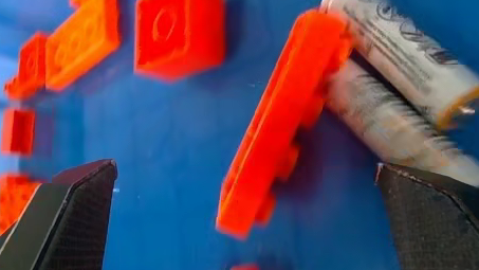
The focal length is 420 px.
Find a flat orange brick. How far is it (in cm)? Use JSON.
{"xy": [282, 122], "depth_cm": 12.3}
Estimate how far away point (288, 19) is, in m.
0.15
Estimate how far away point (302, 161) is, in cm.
13.4
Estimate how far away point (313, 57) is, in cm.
11.9
